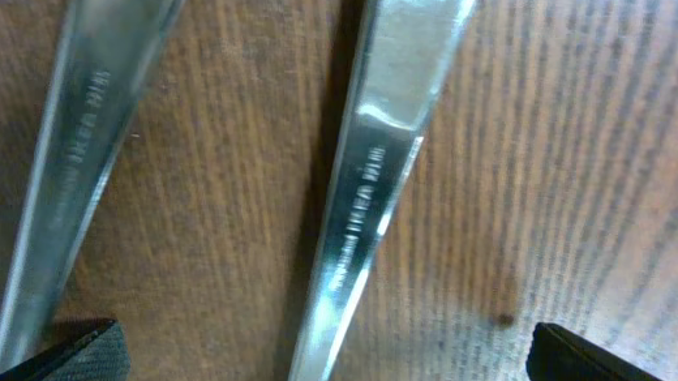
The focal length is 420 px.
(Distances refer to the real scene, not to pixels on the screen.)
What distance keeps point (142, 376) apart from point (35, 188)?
0.053 metres

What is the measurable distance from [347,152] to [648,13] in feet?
0.198

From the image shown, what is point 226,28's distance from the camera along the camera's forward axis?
0.239ft

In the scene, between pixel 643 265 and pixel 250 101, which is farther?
pixel 643 265

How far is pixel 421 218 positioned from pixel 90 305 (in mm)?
75

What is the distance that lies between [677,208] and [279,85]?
0.293 feet

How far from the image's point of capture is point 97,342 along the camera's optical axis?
0.270 feet

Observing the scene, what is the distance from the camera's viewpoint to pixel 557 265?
97mm

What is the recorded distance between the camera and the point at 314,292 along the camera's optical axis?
0.290 ft

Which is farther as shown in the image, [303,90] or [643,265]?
[643,265]

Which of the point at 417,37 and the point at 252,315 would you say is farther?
the point at 252,315

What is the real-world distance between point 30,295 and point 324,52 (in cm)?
7.2

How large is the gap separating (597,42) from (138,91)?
0.276ft

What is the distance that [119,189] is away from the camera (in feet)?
0.269

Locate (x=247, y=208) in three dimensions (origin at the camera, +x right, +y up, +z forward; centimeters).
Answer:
(-1.9, -0.4, 8.6)

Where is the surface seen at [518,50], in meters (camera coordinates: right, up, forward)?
(0.033, 0.026, 0.079)

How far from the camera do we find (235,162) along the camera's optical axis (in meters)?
0.082

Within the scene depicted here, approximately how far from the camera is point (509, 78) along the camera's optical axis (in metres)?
0.081

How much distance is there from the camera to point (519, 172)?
88 millimetres

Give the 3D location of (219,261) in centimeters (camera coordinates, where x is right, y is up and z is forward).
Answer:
(-2.6, -1.5, 9.0)

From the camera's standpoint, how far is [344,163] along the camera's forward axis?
0.078 m
